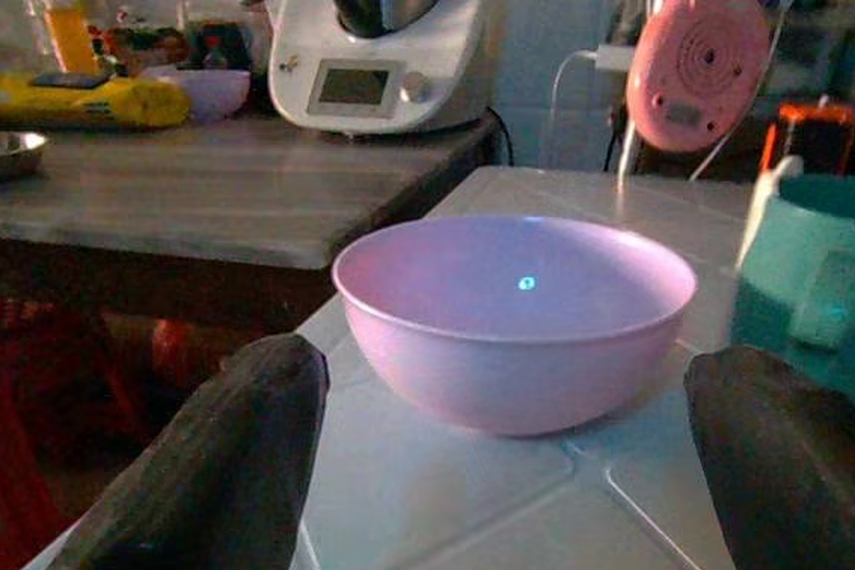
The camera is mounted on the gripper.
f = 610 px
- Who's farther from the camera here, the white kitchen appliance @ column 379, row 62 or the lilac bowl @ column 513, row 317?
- the white kitchen appliance
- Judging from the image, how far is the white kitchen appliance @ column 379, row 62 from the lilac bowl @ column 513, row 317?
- 64.1 centimeters
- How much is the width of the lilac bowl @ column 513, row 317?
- 11.9 centimeters
